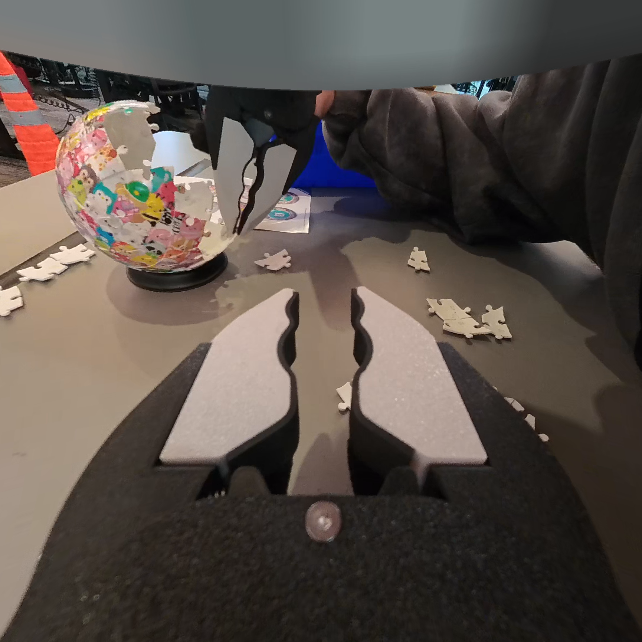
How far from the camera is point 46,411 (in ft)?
0.611

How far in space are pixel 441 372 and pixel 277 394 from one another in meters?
0.045

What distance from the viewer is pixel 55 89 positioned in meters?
3.520

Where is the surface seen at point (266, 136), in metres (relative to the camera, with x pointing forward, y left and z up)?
(0.265, 0.048, 0.165)

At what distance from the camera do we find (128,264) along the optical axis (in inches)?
9.28

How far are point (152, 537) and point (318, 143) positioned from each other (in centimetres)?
47.9

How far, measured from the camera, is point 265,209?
0.276 meters

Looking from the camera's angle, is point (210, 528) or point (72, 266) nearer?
point (210, 528)

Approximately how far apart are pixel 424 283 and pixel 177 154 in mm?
501

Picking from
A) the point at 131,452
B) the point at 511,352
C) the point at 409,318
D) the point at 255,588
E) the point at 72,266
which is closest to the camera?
the point at 255,588

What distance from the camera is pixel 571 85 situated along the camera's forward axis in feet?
0.793

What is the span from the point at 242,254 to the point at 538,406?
0.298m

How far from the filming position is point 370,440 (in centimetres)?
7.0

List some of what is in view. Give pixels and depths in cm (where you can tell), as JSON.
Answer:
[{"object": "black ring stand", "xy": [176, 277]}, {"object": "grey table", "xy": [88, 381], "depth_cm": 20.2}, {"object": "puzzle ball", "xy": [126, 196], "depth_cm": 19.6}]

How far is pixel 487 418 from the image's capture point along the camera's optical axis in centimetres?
7.0

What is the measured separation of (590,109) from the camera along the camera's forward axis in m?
0.231

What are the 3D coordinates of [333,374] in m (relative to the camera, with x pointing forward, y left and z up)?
(0.222, -0.010, -0.039)

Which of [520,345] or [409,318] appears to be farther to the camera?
[520,345]
